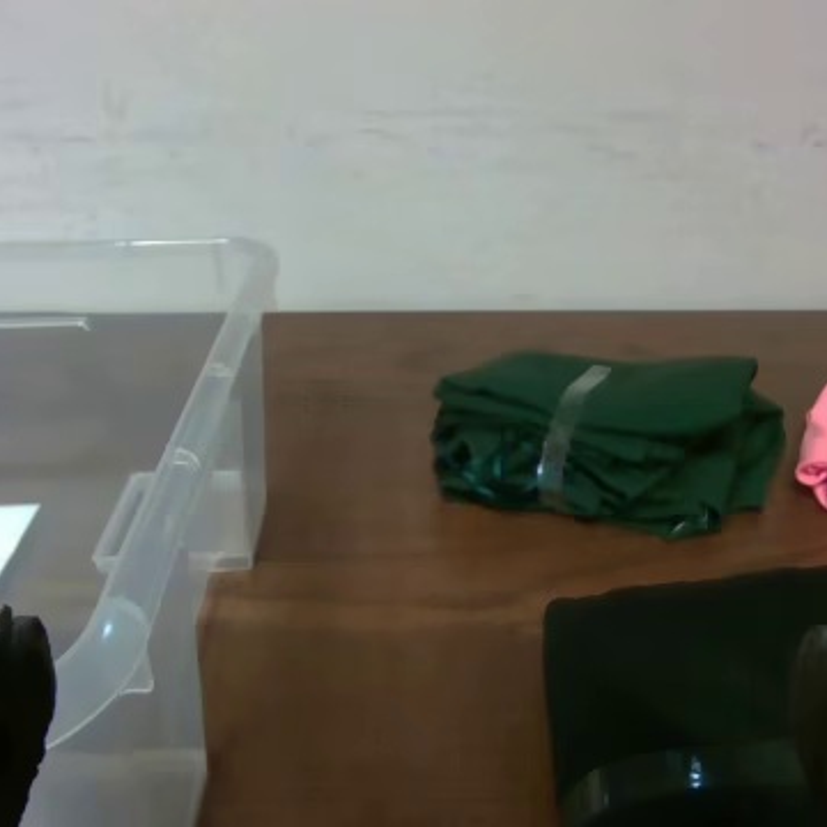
To put the green garment at [681, 433] where the container at [31, 375] is, should it go right or left in the photo?

left

Does the green garment at [681, 433] need to move down or up in the image so that it reaches the dark garment at [669, 655]?

down

To get the dark garment at [669, 655] over to the container at [31, 375], would it have to go right or left in the image?

left

Compared with the container at [31, 375], is the dark garment at [669, 655] down or up in the picture?

down

With respect to the container at [31, 375], where is the dark garment at [669, 655] in depth from the camera: closer or farther?

closer

